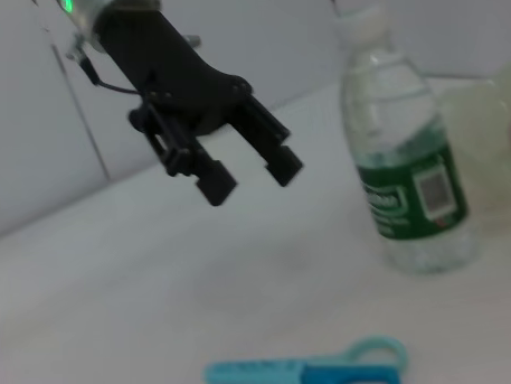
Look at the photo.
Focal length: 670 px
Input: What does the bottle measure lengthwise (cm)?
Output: about 17.5 centimeters
